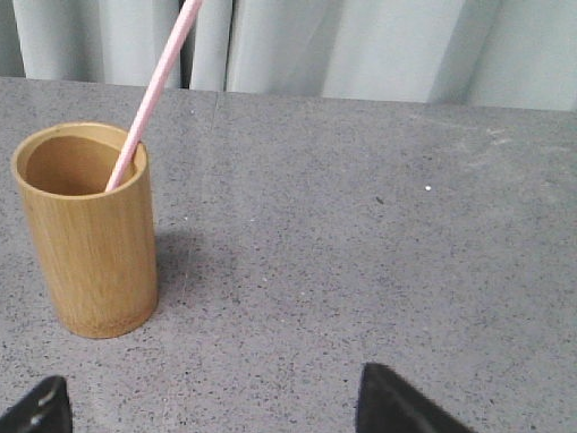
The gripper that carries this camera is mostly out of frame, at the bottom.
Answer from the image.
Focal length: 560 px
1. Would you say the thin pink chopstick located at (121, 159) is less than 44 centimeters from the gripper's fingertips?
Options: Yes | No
Yes
